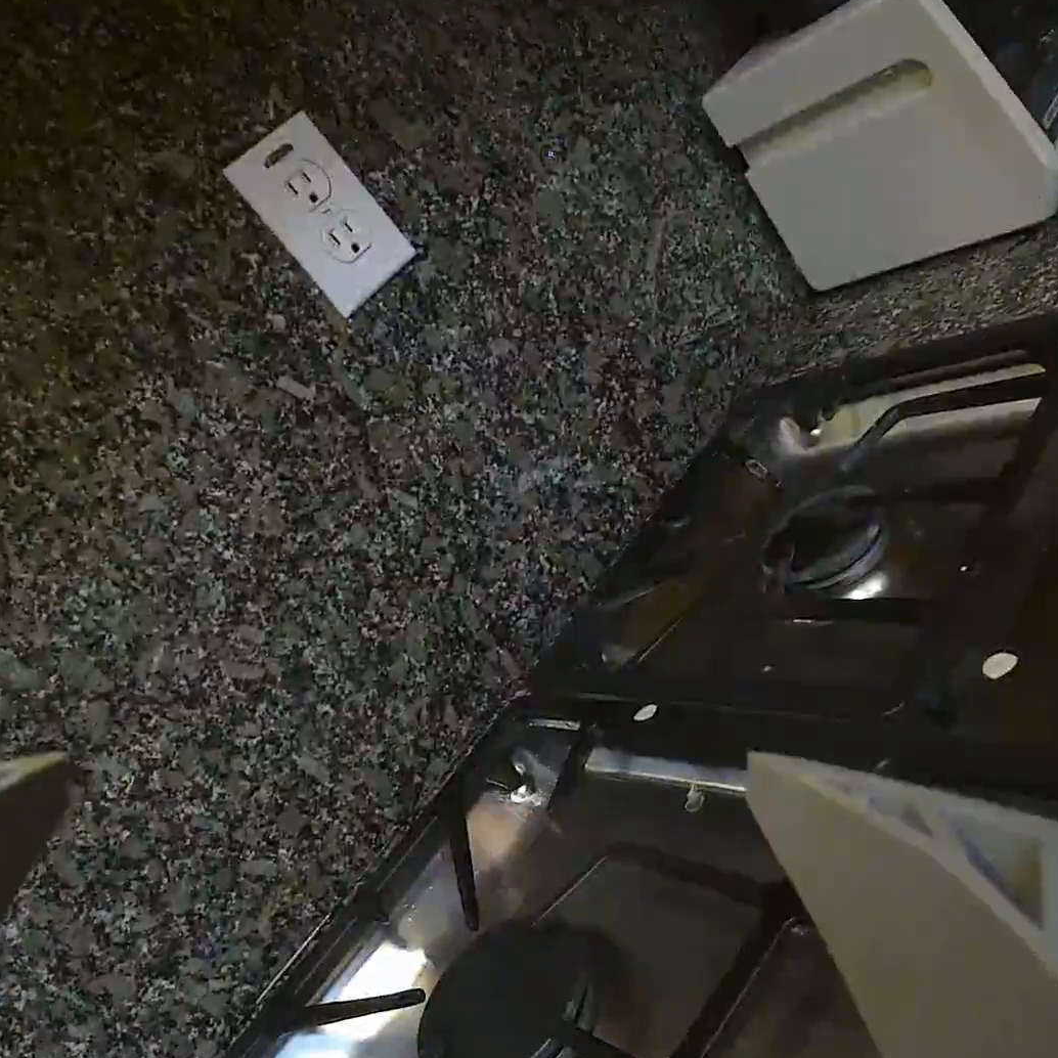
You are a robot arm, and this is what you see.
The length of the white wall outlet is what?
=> around 11.1 cm
